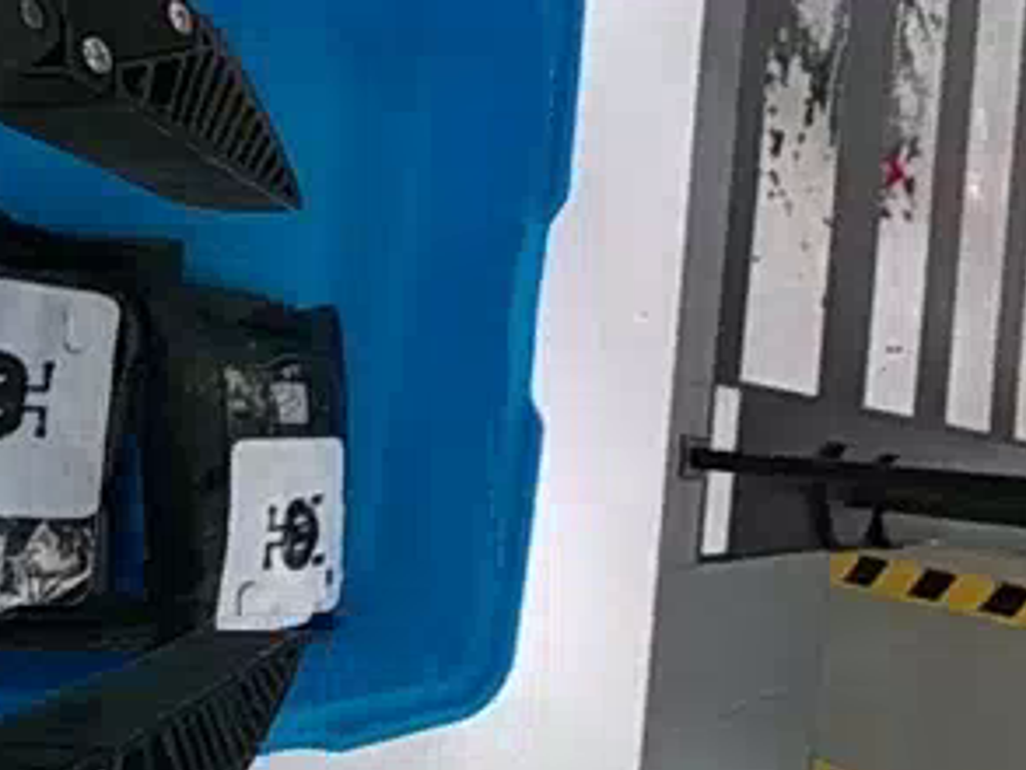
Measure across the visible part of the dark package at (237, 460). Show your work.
Real size ≈ 6.7 cm
Opposite edges: (145, 460), (344, 460)
Size in the image = 344 − 145 = 199 px
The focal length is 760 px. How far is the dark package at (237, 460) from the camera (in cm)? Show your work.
Distance from the camera = focal length × real size ÷ size in the image = 760 × 6.7 ÷ 199 = 25.6 cm
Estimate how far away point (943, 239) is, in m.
2.762
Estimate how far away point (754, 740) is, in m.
2.004
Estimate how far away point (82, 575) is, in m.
0.218
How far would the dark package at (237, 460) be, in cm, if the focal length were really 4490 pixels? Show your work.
Distance from the camera = focal length × real size ÷ size in the image = 4490 × 6.7 ÷ 199 = 151.2 cm
